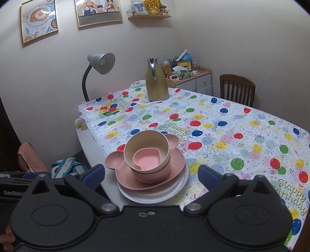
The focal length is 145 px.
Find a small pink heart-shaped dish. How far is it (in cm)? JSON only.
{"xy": [147, 159], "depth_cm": 36.9}
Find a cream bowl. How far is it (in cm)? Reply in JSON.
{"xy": [135, 149], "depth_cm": 37.7}
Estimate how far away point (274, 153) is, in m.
0.361
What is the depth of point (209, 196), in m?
0.063
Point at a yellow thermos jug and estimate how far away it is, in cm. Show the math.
Pixel: (155, 87)
Edges: (145, 81), (165, 77)
Size in the image = √((165 − 145)² + (81 − 77)²) = 20 px
Real size ≈ 12.8 cm
Distance from the camera = focal length × real size / size in the image = 145 × 12.8 / 20 = 92.8 cm
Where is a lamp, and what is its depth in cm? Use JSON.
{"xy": [101, 62], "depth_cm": 73.1}
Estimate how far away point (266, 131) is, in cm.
46.5
